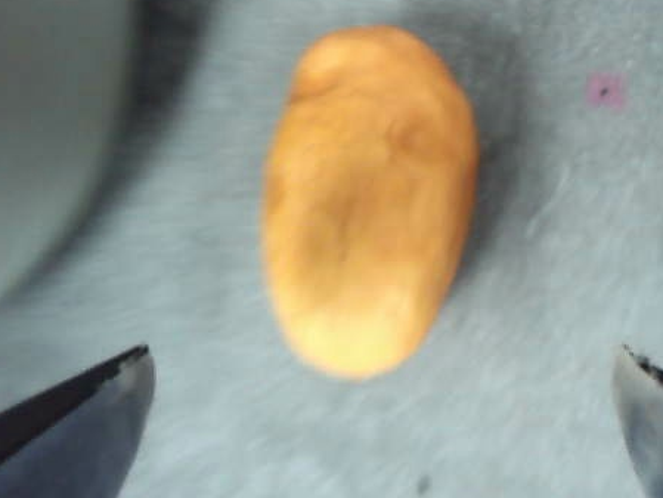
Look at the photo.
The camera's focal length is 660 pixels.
Seen from the camera, the point at (617, 303) lies at a depth of 0.192 metres.
Of the pair the point at (619, 407) and the point at (555, 293), the one farther out is the point at (555, 293).
The distance from the camera to the point at (229, 219) is 0.242 metres.
The estimated depth of the point at (338, 290) from the camera is 0.168 metres.
In this image, the depth of the point at (541, 334) is roughly 0.201 metres.
Measured in 3D, the distance from the point at (541, 334) to the point at (338, 290) is 0.073 metres.
